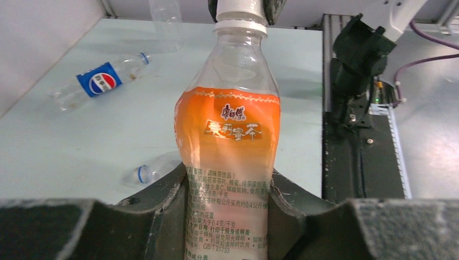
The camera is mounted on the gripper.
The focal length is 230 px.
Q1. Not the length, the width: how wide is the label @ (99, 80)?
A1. 5.2 centimeters

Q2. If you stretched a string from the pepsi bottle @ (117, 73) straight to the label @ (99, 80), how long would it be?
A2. 4.1 centimeters

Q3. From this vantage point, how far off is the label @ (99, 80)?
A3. 51.1 centimeters

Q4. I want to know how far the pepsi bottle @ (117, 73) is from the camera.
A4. 52.9 centimeters

